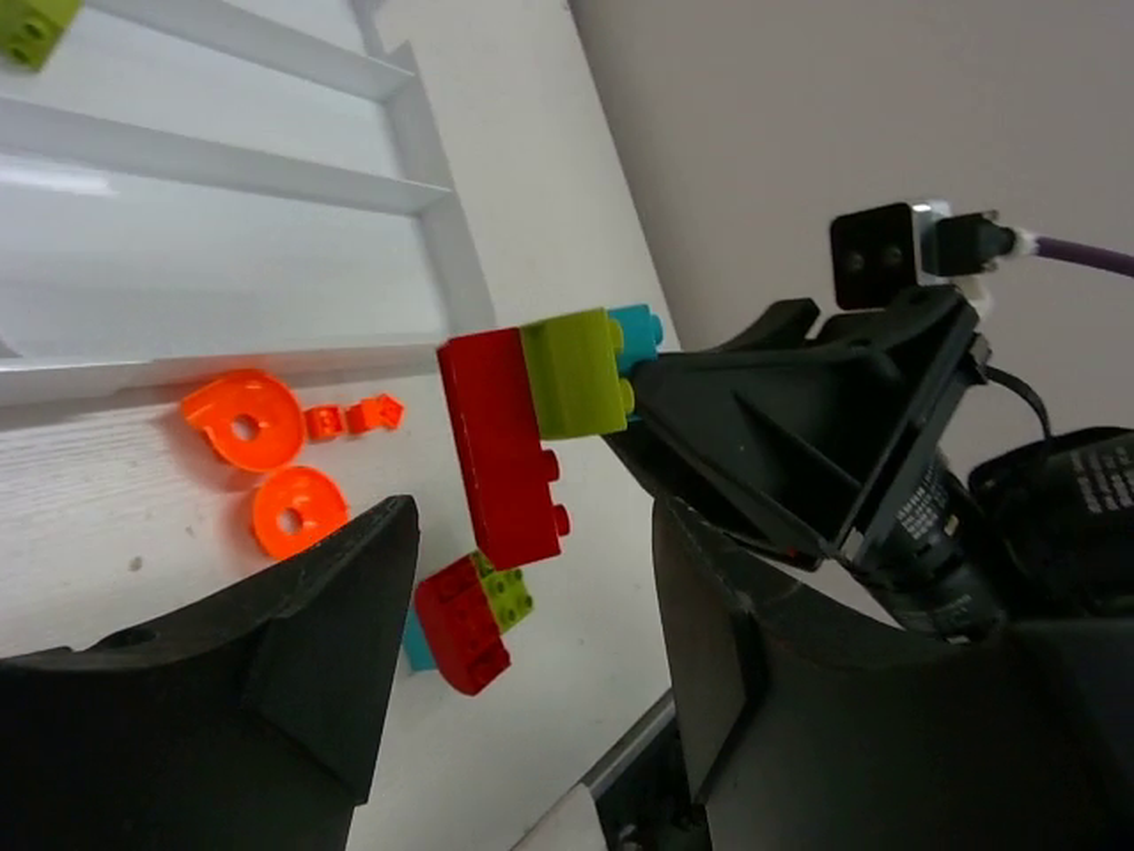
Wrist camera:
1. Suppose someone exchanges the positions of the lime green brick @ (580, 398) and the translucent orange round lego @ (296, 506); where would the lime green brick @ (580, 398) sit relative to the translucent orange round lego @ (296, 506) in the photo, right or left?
left
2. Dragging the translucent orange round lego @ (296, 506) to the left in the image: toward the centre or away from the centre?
away from the centre
